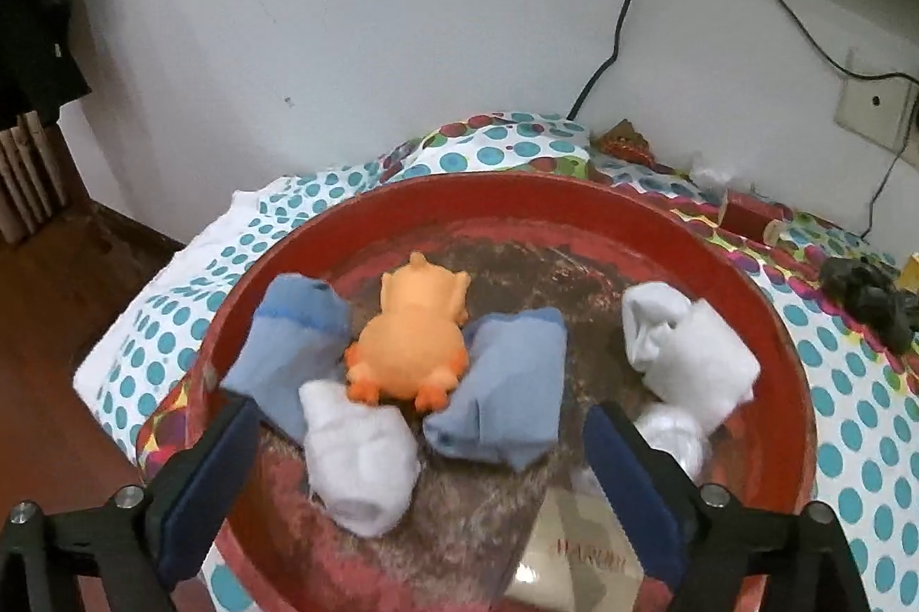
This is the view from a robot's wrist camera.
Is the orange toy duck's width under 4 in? Yes.
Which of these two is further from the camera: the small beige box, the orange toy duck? The orange toy duck.
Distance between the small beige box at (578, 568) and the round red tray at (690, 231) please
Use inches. About 9.2 in.
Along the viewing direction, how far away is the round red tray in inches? About 10.0 in.
